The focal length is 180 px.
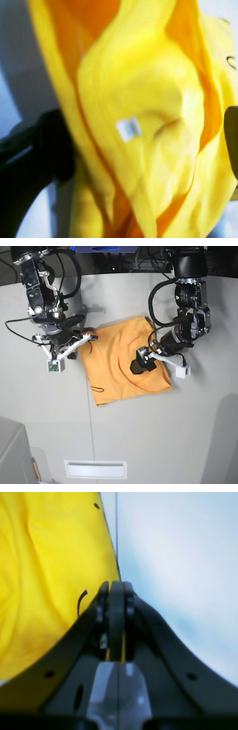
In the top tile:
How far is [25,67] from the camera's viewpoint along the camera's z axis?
0.322 ft

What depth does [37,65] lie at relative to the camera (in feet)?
0.33

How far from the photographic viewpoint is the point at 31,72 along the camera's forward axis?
0.10m

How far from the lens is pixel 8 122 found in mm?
95

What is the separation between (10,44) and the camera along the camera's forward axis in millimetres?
95

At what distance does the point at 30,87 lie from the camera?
0.10 m

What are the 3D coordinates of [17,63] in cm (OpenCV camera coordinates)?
(-4.6, -2.6, 9.7)

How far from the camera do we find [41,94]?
10.2 cm

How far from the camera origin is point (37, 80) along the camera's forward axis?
0.332 feet

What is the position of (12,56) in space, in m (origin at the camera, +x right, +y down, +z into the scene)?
(-0.048, -0.029, 0.095)

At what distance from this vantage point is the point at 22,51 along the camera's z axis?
0.10 metres
